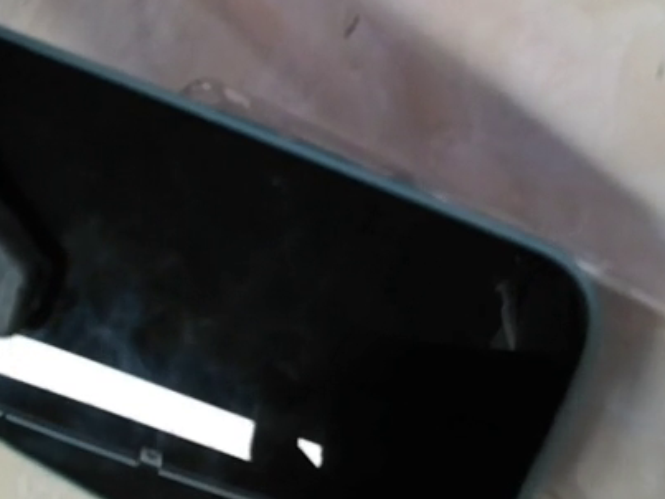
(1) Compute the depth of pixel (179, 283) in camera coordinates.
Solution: The camera is separated from pixel (179, 283) by 13.3 cm.
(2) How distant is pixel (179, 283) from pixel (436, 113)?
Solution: As the crow flies, pixel (436, 113) to pixel (179, 283) is 6.2 cm.
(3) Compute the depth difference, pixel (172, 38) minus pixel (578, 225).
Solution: Seen from the camera, pixel (172, 38) lies further off than pixel (578, 225) by about 9.0 cm.
